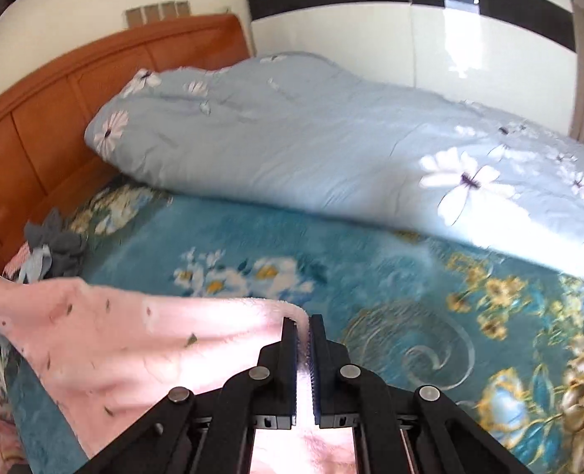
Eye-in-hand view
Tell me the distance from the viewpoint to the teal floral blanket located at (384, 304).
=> 0.282 m
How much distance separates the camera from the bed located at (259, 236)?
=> 0.417 m
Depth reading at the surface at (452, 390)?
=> 0.185 m
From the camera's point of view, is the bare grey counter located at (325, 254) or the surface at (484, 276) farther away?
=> bare grey counter not found
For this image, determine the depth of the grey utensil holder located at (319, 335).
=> no grey utensil holder in this image
